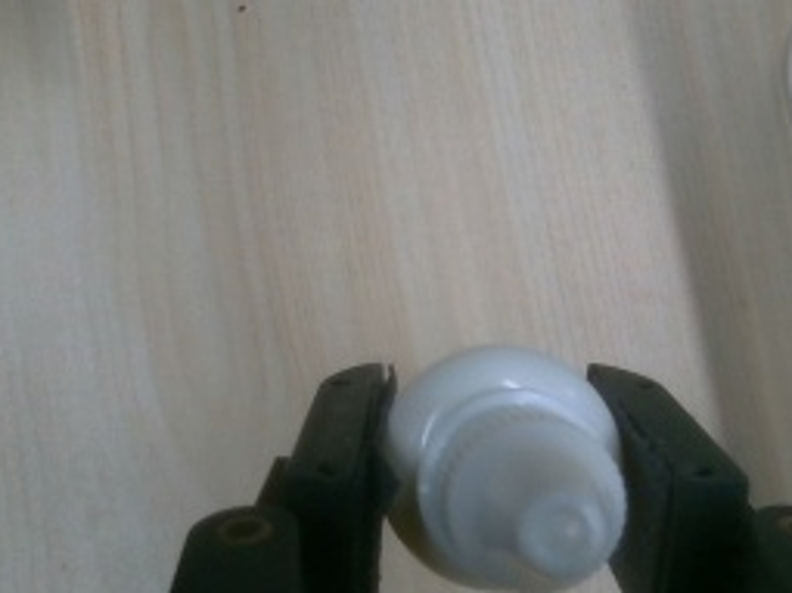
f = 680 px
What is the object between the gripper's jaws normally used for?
Holding and dispensing liquid
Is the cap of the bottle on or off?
The cap is on.
please estimate depth for the small bottle seen at (x=504, y=470)
Give it in centimetres. Reply in plain English.
About 7.1cm.
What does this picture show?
A white bottle with a pale cap is held between the two dark jaws of a gripper above a light wood-grain surface.
Compared to 6.5cm, is the small bottle seen at (x=504, y=470) wider? (yes/no)
No
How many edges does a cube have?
Twelve edges
